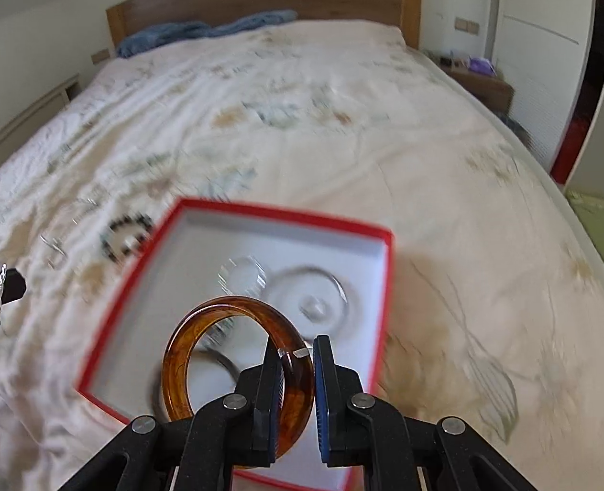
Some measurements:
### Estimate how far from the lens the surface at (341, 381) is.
About 8.9 centimeters.

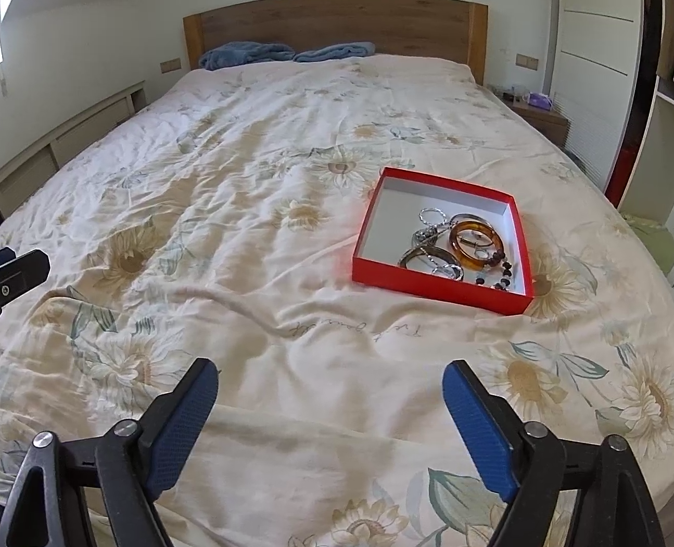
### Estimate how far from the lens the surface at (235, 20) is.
About 142.9 centimeters.

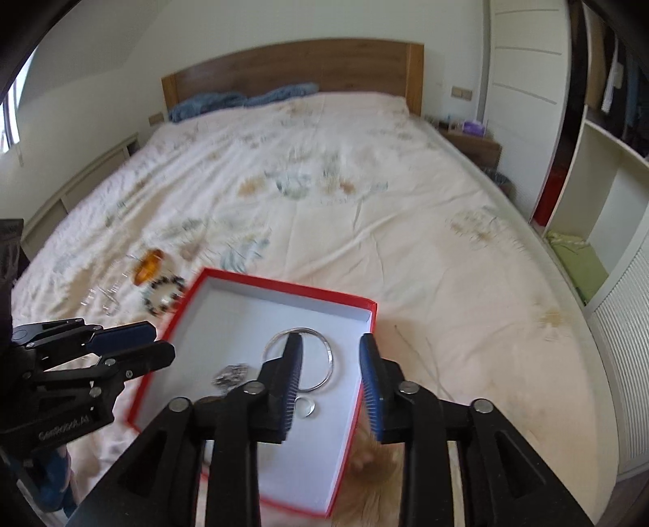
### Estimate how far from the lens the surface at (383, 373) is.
About 8.9 centimeters.

